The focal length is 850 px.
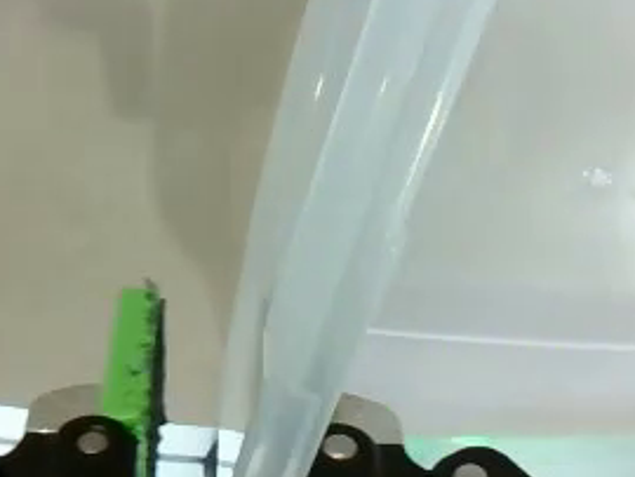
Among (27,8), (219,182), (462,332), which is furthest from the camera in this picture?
(462,332)

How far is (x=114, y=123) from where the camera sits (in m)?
0.184

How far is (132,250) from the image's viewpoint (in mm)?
204

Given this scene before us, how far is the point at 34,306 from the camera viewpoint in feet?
0.682

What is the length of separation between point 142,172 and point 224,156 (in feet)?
0.064

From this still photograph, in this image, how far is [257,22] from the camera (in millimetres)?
178

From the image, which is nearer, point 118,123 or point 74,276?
point 118,123

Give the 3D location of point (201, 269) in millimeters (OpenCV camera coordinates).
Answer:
(-29, 8, 212)

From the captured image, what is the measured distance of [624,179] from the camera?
0.226 m

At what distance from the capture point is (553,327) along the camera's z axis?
0.253 m

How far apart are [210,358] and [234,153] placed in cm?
6.4

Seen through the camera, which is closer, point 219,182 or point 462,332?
point 219,182

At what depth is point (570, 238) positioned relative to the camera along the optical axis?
0.233m

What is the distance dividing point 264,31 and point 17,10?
0.174 ft

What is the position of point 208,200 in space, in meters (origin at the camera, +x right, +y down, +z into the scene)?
(-0.026, -0.009, 0.201)

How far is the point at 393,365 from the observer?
0.247 metres

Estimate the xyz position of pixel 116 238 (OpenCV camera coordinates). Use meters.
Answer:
(-0.048, 0.000, 0.201)

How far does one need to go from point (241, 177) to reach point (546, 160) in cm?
8.0

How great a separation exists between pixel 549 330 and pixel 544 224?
0.134 feet

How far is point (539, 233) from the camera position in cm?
23.0

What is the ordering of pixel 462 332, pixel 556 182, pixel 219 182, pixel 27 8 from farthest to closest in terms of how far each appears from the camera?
pixel 462 332 → pixel 556 182 → pixel 219 182 → pixel 27 8

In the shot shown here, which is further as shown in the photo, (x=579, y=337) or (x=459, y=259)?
(x=579, y=337)

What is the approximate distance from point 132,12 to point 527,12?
0.091 metres
